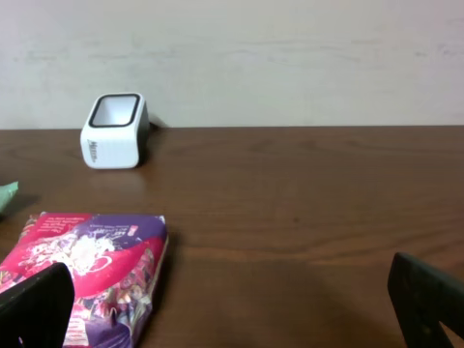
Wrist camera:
[INFO] the white barcode scanner sideways correction: Left: 0.165 metres.
[INFO] the white barcode scanner along-axis distance ahead of gripper: 0.382 metres.
